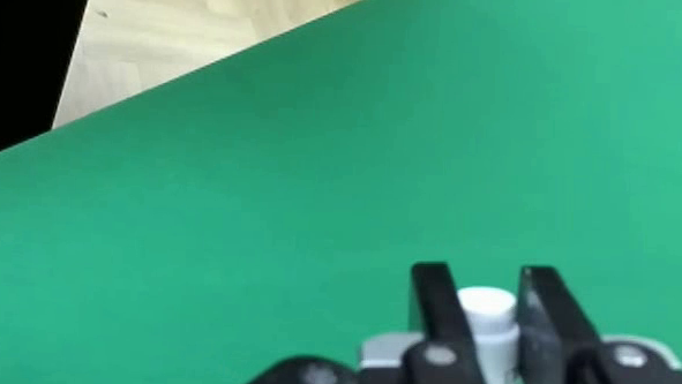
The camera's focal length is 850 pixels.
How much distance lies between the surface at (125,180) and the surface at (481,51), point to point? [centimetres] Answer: approximately 25.9 centimetres
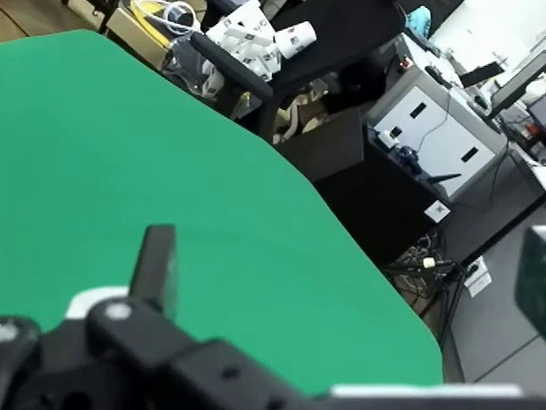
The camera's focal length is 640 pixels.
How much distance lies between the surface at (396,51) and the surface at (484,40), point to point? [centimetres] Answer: approximately 188.2 centimetres
